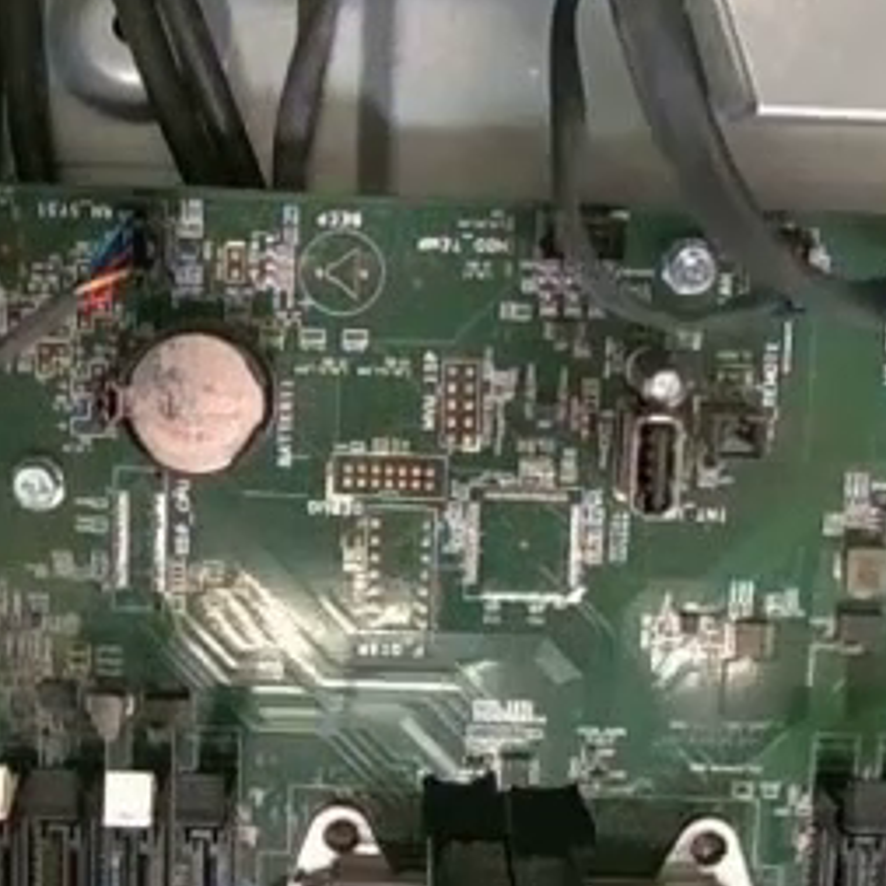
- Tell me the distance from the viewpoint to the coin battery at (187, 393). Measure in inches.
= 7.9
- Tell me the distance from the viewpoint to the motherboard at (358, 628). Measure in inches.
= 8.2
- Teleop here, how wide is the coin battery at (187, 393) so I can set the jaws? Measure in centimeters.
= 2.0
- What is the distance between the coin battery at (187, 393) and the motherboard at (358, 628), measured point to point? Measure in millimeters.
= 44
